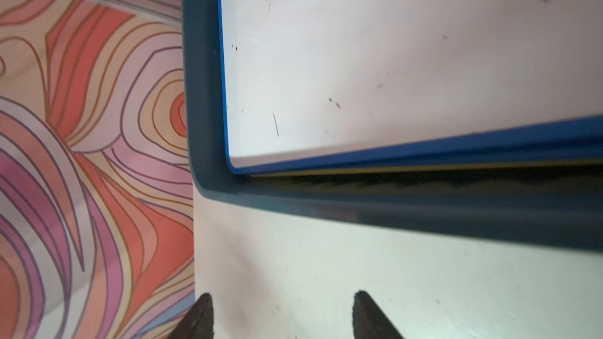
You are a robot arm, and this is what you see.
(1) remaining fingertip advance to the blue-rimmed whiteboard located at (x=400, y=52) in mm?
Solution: 67 millimetres
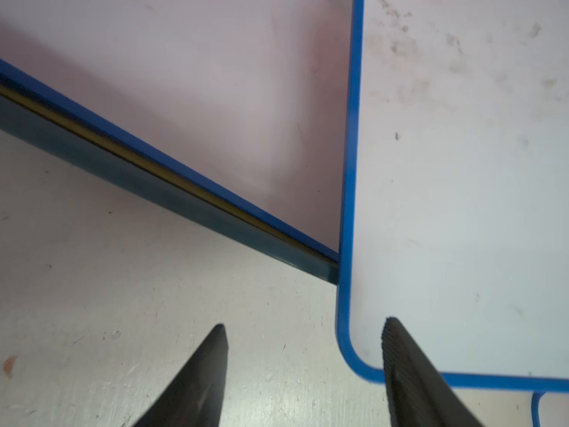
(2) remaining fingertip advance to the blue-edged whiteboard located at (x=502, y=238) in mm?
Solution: 41 millimetres
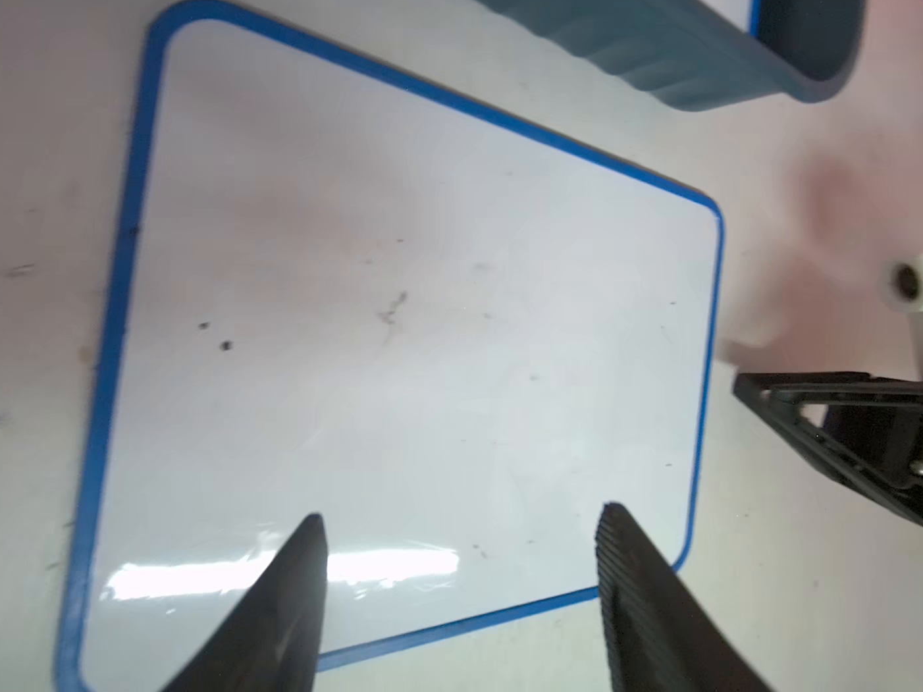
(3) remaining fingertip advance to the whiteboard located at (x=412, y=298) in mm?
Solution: 96 millimetres
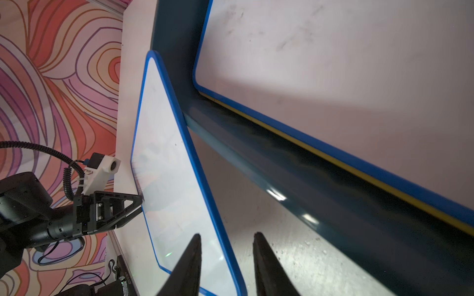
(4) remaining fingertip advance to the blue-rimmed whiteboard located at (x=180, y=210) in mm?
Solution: 59 millimetres
